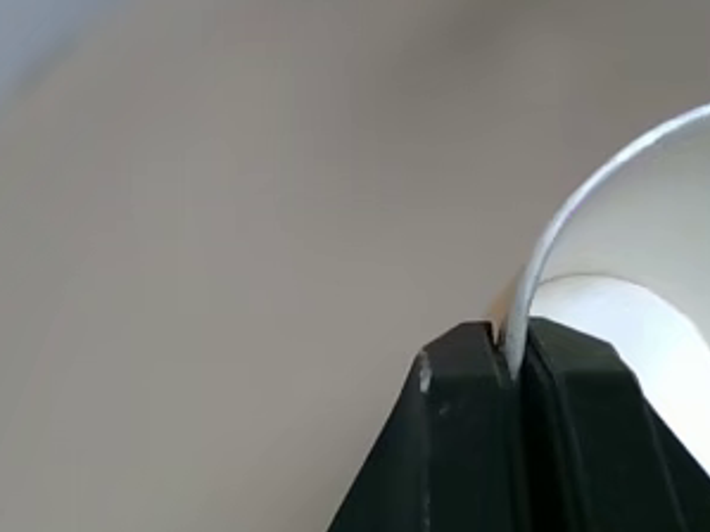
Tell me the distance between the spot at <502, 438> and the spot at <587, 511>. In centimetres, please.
0.9cm.
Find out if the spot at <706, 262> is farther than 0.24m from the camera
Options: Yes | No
No
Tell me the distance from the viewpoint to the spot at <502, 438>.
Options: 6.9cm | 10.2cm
6.9cm
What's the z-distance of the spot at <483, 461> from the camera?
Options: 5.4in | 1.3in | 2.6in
2.6in
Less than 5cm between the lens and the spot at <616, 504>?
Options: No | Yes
No
